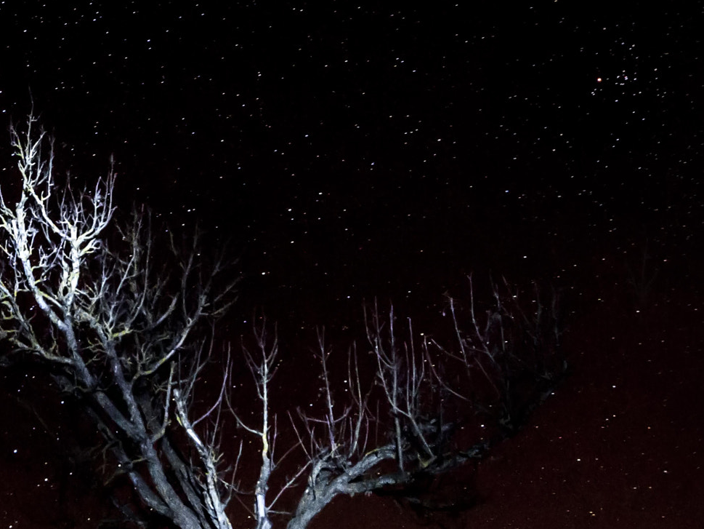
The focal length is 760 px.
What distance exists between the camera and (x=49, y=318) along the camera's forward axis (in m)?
11.3

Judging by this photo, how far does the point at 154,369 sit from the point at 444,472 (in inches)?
190

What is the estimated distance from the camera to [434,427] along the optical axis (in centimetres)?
1219

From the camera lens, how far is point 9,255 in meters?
11.6

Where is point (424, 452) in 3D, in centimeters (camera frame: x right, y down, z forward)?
(109, 289, 1189)

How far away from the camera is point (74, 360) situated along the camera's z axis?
36.7 feet

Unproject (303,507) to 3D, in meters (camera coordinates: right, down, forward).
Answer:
(-0.74, 3.74, 11.55)

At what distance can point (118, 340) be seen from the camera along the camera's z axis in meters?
12.2

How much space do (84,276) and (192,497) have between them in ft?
13.2

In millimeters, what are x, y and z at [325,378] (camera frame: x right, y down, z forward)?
(-423, 1785, 11816)

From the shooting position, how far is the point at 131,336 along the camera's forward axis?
12.4m

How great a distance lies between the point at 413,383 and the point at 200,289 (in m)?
3.88

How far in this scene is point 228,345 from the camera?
12571mm

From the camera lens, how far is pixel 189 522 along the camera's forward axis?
421 inches

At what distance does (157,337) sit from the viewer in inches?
479

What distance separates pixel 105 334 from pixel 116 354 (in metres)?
0.39
